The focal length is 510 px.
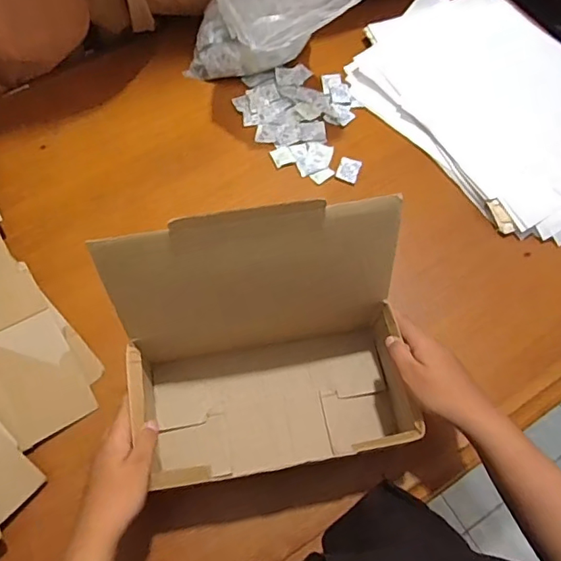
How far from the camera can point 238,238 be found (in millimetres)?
440

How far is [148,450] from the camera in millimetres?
464

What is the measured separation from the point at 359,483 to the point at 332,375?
12.1cm

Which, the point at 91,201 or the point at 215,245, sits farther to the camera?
the point at 91,201

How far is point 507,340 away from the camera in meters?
0.633

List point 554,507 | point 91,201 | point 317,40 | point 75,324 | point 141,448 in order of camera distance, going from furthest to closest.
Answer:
point 317,40 → point 91,201 → point 75,324 → point 141,448 → point 554,507

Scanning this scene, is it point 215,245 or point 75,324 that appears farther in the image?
point 75,324

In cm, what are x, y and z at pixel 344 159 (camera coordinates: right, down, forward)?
(9.1, -17.1, 73.0)

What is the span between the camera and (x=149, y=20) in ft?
2.357

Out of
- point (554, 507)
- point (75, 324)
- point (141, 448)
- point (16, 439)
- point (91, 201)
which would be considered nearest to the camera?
point (554, 507)

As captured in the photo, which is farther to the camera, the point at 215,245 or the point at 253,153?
the point at 253,153

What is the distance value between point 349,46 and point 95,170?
43.1cm

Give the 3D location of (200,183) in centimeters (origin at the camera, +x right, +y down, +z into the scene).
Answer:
(-11.1, -13.5, 71.7)

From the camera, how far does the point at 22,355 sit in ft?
1.945

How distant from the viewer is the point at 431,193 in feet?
2.277

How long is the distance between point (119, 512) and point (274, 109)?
565 mm

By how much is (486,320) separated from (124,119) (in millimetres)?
581

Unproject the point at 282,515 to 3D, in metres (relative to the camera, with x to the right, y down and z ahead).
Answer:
(0.002, 0.255, 0.557)

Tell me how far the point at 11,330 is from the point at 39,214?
0.172m

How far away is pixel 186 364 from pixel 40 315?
0.186m

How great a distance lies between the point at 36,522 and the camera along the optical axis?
0.543 m

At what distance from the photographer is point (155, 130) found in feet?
2.475

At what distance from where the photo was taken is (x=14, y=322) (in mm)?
606
